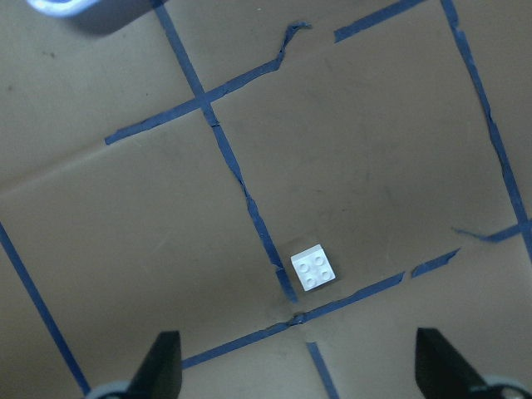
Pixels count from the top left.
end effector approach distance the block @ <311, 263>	20 cm.
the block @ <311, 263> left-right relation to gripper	Right.
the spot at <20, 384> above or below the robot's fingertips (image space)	Below.
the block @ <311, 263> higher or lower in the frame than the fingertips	Higher.
